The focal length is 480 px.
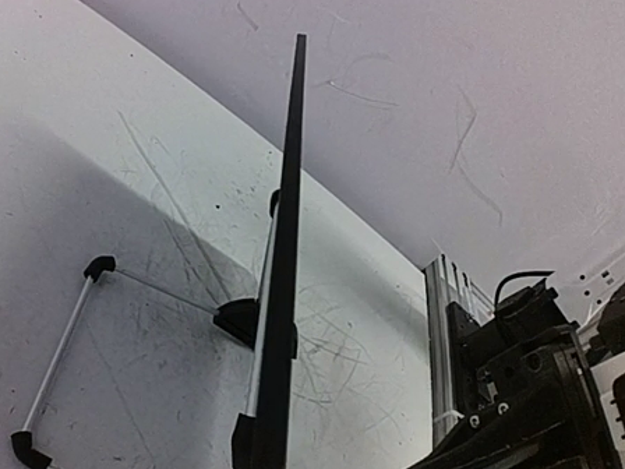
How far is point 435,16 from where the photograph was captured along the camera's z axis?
554 millimetres

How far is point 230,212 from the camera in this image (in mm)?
466

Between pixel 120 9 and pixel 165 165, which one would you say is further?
pixel 120 9

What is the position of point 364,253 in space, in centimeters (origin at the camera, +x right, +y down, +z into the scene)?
(6.7, 2.4, 60.8)

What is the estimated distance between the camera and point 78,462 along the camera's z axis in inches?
8.40

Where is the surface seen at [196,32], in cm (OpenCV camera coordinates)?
(-15.4, -27.9, 60.0)

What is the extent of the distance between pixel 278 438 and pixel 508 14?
2.022ft

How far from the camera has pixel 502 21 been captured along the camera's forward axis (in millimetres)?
542

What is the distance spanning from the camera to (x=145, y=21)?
59.6 centimetres

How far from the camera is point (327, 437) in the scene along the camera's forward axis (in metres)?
0.353

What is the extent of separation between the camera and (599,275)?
454mm

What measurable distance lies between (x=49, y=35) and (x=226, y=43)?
23.8cm

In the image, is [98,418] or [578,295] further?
[578,295]

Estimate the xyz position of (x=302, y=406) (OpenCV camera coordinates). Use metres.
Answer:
(-0.007, 0.136, 0.358)

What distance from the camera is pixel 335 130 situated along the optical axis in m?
0.643

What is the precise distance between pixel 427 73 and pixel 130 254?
1.463 feet

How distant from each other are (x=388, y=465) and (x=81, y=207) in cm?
33.5

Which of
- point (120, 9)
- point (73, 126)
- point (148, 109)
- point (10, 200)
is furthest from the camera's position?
point (120, 9)

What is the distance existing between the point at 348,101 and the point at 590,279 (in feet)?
1.236

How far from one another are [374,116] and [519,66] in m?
0.211

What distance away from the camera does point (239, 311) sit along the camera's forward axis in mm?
357

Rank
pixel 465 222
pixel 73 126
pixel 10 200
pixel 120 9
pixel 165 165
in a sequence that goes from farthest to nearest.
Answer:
pixel 465 222, pixel 120 9, pixel 165 165, pixel 73 126, pixel 10 200

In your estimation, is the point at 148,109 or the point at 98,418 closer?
the point at 98,418
